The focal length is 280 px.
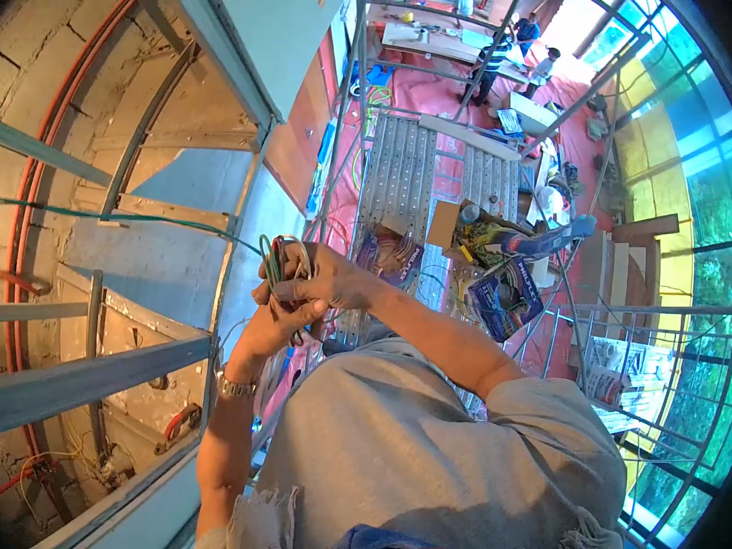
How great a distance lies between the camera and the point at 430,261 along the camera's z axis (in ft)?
9.46

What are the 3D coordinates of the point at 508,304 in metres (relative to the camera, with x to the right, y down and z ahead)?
(0.609, 0.126, 1.087)

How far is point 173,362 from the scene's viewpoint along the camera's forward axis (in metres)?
0.36

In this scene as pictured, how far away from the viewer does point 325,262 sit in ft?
1.11

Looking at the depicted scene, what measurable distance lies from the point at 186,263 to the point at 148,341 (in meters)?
0.99

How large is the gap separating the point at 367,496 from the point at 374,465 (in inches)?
1.33

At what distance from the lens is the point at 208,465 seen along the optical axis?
28.3 cm

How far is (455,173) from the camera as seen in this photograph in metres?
4.17

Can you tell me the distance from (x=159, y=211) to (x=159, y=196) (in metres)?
0.95

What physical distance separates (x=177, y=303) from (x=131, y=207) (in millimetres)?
1037

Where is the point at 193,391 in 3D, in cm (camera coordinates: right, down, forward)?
(-40.7, 28.2, 53.6)

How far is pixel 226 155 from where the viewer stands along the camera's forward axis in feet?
5.00

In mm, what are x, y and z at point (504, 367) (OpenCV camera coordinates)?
(212, 141, 374)

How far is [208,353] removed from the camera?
0.51m

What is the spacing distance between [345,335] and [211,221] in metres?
1.07

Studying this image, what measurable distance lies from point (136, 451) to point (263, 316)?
750 millimetres

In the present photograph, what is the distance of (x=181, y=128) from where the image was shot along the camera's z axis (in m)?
0.58

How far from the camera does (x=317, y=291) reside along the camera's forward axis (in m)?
0.33
